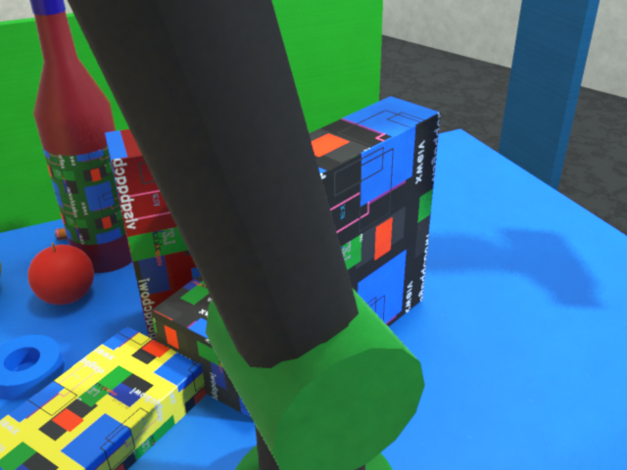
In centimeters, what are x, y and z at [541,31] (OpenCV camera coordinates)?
(69.1, -61.7, 196.6)

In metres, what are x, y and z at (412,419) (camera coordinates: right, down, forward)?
(0.086, 0.161, 0.566)

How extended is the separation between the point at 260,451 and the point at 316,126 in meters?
0.931

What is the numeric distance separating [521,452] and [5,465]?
0.404 m

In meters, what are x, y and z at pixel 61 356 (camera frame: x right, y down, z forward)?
(-0.239, 0.115, 0.620)

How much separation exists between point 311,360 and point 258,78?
151mm

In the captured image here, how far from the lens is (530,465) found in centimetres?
52.4

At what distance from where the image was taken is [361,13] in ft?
3.928

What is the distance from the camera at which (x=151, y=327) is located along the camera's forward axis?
63.7 cm

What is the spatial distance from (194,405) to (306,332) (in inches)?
11.45

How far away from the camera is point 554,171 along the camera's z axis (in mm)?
2074

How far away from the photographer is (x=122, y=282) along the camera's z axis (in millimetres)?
734

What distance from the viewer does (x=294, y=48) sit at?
46.31 inches

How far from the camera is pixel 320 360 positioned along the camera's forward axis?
0.331 meters

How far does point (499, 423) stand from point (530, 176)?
0.461 meters

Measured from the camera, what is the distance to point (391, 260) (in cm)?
61.5

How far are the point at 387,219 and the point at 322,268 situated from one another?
0.896 ft

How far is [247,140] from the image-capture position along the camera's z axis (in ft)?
0.846
